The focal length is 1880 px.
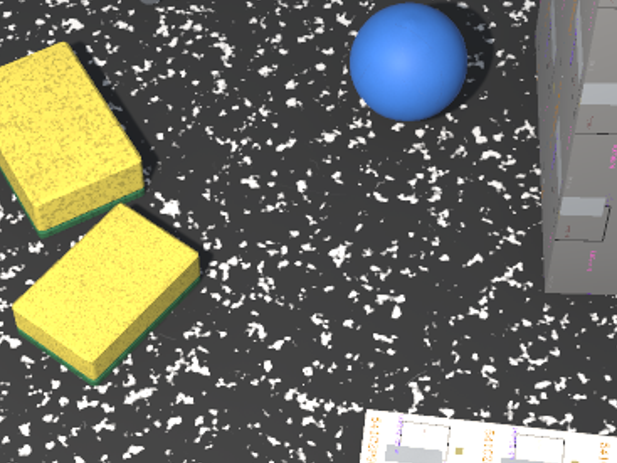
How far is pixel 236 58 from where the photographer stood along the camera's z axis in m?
1.127

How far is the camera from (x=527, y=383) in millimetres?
993

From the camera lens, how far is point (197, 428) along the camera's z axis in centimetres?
97.6

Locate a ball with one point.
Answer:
(409, 61)

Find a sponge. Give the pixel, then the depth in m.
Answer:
(106, 293), 0.993 m

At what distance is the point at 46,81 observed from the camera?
107.3 centimetres
